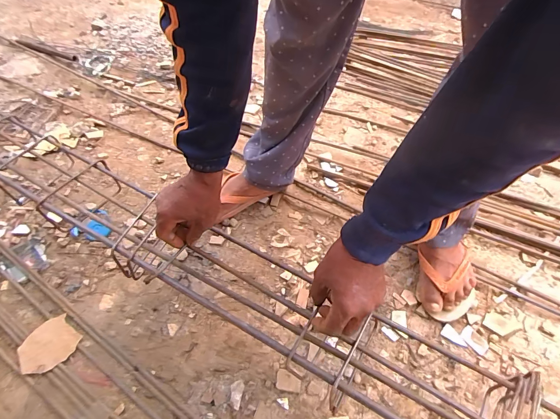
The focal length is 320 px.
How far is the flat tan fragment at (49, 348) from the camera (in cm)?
58.1
